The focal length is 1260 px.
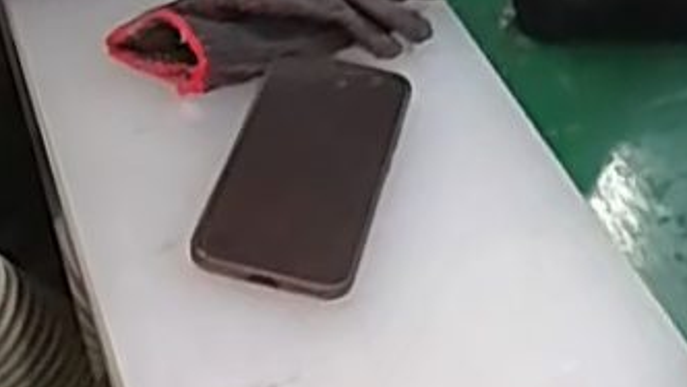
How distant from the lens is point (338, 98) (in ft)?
2.181

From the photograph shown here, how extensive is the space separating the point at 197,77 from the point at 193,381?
191 millimetres

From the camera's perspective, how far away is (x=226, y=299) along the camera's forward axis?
561 millimetres

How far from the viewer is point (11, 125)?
1.053 m

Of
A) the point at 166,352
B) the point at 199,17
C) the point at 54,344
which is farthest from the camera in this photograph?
the point at 54,344

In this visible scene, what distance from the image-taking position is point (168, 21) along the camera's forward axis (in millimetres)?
648

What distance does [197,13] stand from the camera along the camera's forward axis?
2.167 feet

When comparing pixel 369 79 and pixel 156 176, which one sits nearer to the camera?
pixel 156 176

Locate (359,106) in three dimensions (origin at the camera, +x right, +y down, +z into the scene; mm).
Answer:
(8, -46, 658)

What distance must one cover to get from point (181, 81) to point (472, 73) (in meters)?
0.159

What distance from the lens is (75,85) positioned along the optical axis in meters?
0.665

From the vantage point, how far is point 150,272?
569 millimetres

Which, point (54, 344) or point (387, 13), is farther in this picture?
point (54, 344)

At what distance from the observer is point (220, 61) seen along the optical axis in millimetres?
666

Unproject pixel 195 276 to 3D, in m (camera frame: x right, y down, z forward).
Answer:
(-0.067, 0.038, 0.569)

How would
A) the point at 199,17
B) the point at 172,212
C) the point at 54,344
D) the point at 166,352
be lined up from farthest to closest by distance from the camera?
the point at 54,344 > the point at 199,17 > the point at 172,212 > the point at 166,352

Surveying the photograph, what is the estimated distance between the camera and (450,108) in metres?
0.670

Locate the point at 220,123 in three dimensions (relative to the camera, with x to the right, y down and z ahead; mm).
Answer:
(-63, -36, 640)

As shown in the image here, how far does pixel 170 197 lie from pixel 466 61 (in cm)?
19.7

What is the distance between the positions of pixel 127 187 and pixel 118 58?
8.9 cm

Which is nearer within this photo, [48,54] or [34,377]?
[48,54]

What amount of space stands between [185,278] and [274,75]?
155 mm

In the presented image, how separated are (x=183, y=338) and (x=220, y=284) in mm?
35
